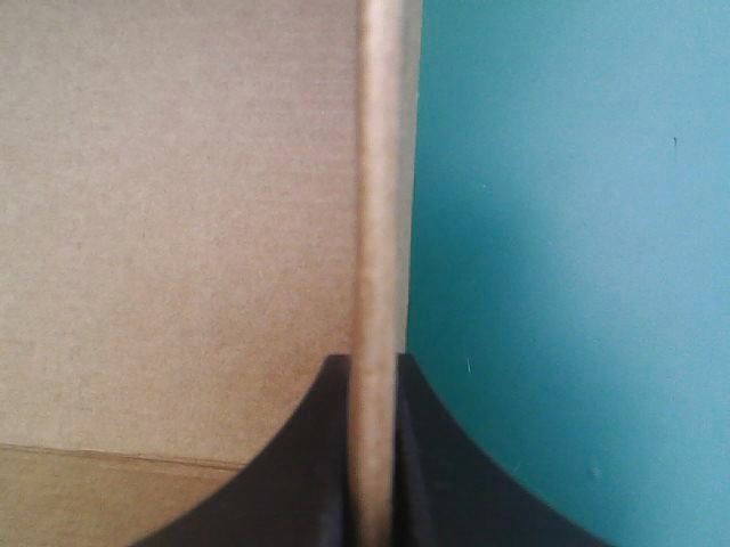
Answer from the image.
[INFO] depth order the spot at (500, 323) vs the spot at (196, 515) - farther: The spot at (500, 323)
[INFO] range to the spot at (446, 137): 32.9 cm
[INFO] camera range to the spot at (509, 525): 6.3 cm
